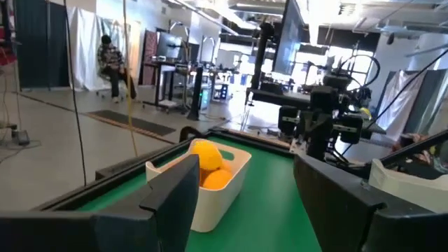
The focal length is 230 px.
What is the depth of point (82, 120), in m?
3.18
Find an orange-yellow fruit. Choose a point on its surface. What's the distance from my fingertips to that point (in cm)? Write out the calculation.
Where the fingertips would meet: pixel (246, 167), depth ≈ 11.0 cm
Orange-yellow fruit: pixel (204, 148), depth ≈ 44.0 cm
Ahead = object depth - fingertip depth = 44.0 - 11.0 = 33.0 cm
Right of the fingertips ≈ -5.1 cm
Down from the fingertips ≈ 2.0 cm
Distance = √(ahead² + right² + down²) = √(33.0² + (-5.1)² + 2.0²) = 33.5 cm
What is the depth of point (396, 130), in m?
4.56
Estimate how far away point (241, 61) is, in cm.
477.4
